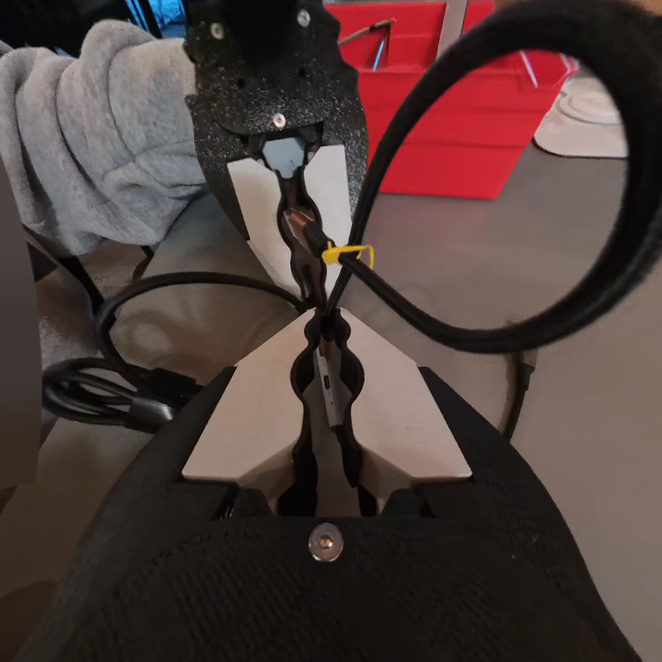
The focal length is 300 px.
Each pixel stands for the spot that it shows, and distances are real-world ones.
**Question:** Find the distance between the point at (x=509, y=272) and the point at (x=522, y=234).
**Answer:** 5.3 centimeters

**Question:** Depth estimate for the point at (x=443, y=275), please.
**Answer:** 24.4 centimeters

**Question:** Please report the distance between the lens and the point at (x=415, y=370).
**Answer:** 9.4 centimeters

